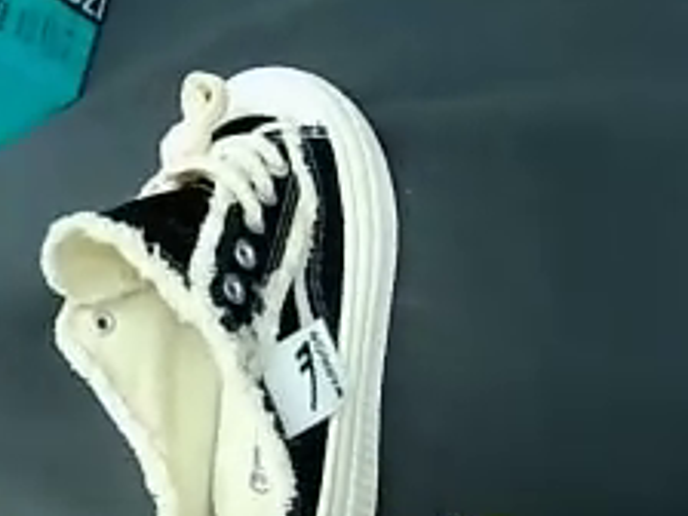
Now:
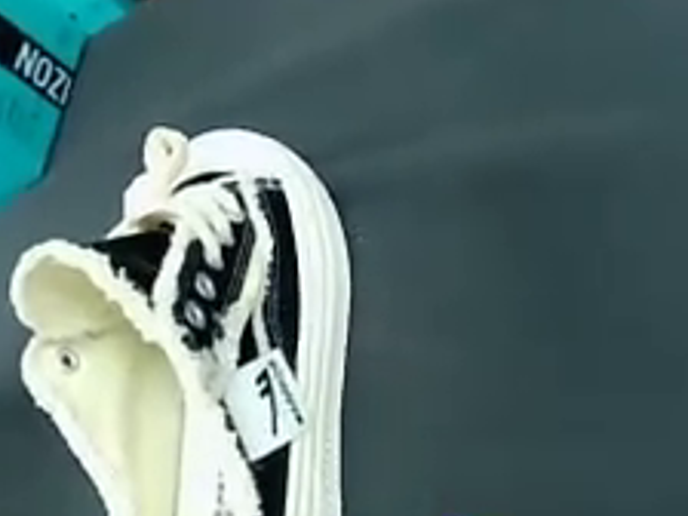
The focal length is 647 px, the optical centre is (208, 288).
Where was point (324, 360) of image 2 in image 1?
[367, 327]
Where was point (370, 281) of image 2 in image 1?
[417, 239]
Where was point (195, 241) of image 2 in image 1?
[234, 205]
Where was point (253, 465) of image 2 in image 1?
[290, 442]
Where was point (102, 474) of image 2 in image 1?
[139, 437]
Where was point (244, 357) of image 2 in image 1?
[284, 330]
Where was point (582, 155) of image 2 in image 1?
[648, 122]
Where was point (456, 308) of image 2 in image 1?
[506, 278]
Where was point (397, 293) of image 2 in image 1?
[446, 254]
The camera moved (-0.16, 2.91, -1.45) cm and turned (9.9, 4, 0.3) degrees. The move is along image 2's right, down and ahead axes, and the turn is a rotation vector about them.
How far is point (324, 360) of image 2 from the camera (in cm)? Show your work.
In image 1: (367, 327)
Lens distortion: small
With the camera's turn undone = (367, 327) rotated by (-9.9, -4, -0.3) degrees = (324, 439)
Parallax in y = 439 - 360 = 79 px
Pixels from centre = 439 - 288 = 151 px
Depth = (focal length * move down - pixels from centre * move ahead) / parallax = (647 * 2.91 - 151 * (-1.45)) / 79 = (1882.77 - (-218.95)) / 79 = 2101.72 / 79 = 26.6 cm
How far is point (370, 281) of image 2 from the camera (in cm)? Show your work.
In image 1: (417, 239)
Lens distortion: too large to triangulate
Estimated depth: about 29.8 cm
